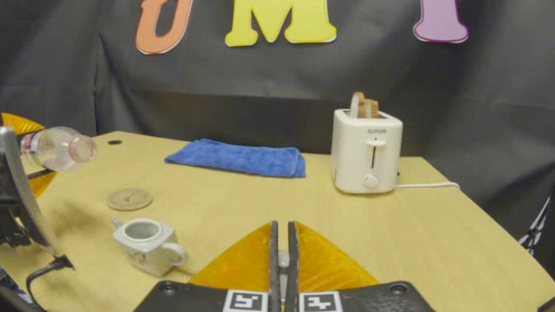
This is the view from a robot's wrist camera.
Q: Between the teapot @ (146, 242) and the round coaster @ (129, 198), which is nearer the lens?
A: The teapot.
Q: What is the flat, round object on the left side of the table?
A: It looks like a light brown round coaster.
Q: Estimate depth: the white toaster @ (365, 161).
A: 45.1 cm.
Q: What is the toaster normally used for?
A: Toasting bread
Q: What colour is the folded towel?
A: The folded towel is blue.
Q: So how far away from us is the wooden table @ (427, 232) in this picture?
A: 32.3 cm.
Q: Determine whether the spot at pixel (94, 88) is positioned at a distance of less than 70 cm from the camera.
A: No.
